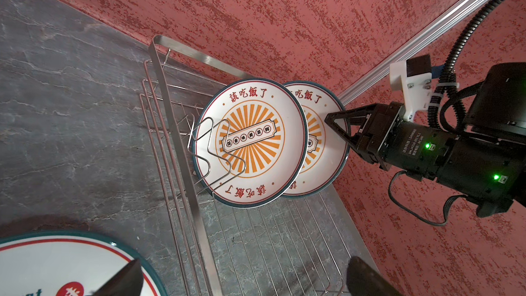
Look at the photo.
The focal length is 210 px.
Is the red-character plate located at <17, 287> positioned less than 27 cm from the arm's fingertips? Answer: Yes
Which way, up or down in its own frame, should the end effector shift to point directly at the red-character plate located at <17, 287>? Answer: Down
